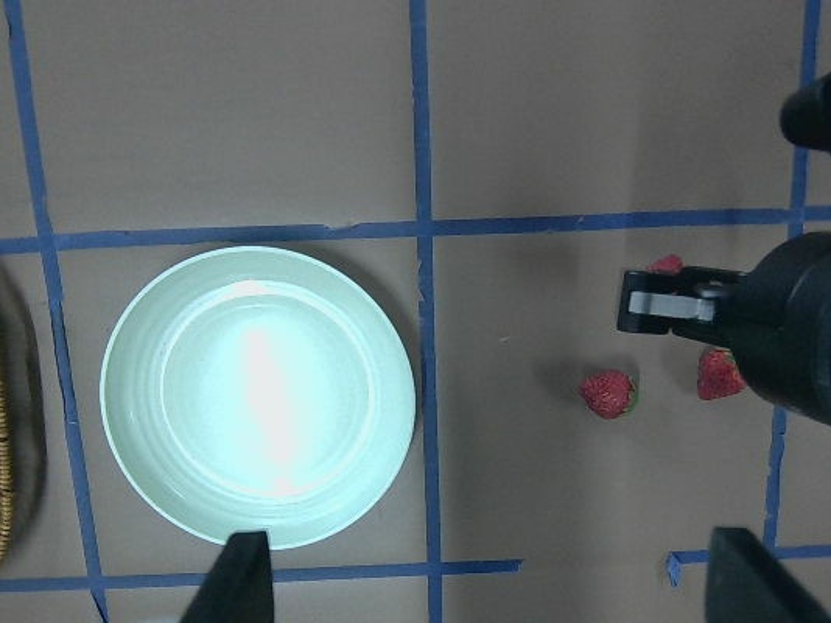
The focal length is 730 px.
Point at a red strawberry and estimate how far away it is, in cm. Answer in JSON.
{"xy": [607, 393], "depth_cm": 45.7}
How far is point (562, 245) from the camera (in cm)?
46.6
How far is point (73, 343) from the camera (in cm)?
47.2
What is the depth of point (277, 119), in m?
0.446
